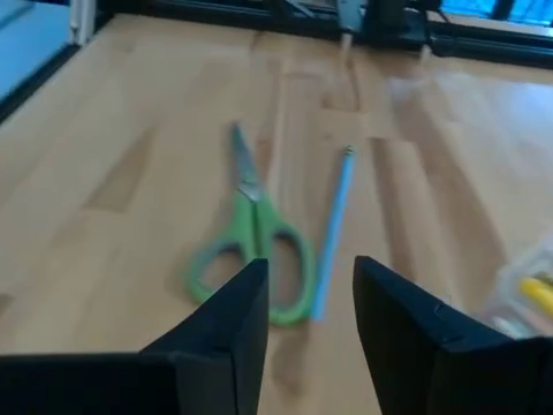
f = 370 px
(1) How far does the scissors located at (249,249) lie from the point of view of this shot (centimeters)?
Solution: 24.6 centimeters
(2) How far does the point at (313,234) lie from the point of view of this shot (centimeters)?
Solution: 26.2 centimeters
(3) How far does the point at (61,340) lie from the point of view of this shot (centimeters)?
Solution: 19.2 centimeters
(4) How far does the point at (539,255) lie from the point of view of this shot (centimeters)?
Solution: 27.1 centimeters
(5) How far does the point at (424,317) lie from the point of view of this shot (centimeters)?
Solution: 6.8 centimeters
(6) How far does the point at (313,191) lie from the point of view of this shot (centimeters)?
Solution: 29.2 centimeters
